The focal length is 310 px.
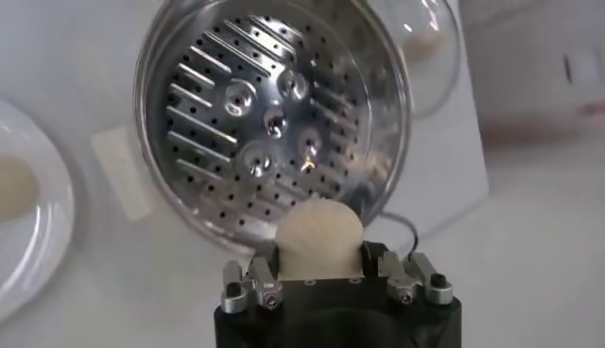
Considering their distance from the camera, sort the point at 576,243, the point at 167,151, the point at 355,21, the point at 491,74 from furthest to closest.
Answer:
the point at 491,74
the point at 576,243
the point at 355,21
the point at 167,151

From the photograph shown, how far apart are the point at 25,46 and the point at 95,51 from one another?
0.072m

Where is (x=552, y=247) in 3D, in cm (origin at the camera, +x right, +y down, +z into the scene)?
(44.1, 12.0, 54.9)

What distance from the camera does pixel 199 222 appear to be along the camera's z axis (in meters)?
0.286

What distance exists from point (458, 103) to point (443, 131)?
80mm

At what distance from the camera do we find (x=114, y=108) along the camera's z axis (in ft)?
1.411

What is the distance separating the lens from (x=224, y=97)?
349 mm

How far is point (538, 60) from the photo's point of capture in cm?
84.6

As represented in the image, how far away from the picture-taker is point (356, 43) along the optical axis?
0.394 metres

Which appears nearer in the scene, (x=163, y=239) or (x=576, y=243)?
(x=163, y=239)

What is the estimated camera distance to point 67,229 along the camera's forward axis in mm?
404

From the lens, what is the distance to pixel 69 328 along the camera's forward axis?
433mm

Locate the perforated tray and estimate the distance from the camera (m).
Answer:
[259,132], 0.369 m

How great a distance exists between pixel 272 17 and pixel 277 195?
0.211 metres

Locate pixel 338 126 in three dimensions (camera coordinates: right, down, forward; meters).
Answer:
(0.045, -0.071, 0.416)

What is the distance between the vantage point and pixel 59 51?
39.5 cm

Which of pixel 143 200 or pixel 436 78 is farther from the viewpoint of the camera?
pixel 436 78

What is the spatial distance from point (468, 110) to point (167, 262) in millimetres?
719
